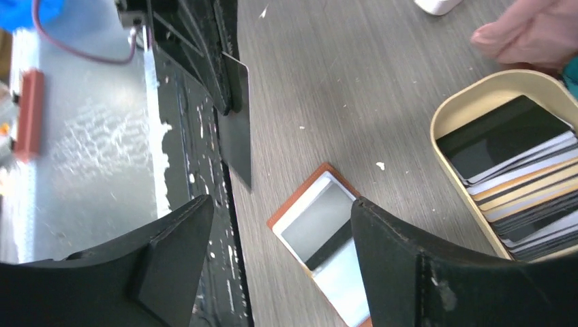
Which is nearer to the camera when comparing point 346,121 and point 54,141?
point 346,121

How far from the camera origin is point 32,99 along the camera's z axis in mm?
633

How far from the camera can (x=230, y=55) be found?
173 mm

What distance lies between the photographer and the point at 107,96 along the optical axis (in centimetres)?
54.9

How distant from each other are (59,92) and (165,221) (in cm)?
70.3

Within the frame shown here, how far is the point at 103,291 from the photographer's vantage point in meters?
0.062

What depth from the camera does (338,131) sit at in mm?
344

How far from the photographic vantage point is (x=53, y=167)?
0.582 metres

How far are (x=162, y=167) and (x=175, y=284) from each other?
0.384 m

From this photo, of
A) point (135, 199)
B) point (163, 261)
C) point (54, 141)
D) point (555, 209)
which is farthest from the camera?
point (54, 141)

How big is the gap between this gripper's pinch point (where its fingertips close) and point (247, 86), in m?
0.075

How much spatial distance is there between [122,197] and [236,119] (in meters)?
0.381

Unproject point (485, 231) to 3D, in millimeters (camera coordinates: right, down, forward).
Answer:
(169, 54, 247)

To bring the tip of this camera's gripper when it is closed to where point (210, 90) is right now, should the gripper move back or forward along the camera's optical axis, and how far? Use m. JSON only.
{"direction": "forward", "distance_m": 0.038}

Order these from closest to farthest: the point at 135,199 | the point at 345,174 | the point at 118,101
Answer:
the point at 345,174 < the point at 135,199 < the point at 118,101

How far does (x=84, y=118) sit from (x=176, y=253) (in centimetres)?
59.8

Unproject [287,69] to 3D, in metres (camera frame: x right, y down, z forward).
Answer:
(0.003, -0.130, 0.390)

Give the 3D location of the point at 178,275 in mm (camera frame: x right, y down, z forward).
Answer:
(-38, 38, 103)

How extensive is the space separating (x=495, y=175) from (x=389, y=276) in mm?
209

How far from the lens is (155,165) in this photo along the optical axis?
0.460 meters

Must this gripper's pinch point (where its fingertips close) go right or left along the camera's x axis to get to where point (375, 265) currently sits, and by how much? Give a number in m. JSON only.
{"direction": "right", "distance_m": 0.037}

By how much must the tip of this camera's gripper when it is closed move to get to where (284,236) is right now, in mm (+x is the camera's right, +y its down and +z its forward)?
(2, 60, 184)

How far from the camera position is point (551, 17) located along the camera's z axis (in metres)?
0.168

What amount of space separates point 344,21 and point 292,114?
0.133 meters

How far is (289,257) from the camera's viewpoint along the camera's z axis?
34.3 centimetres

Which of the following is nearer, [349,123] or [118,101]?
[349,123]
